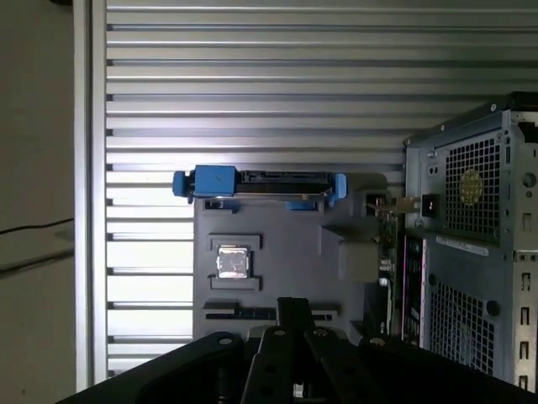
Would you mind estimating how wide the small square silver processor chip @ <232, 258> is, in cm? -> 3.4 centimetres.
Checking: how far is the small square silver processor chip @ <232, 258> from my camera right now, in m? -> 0.359 metres.
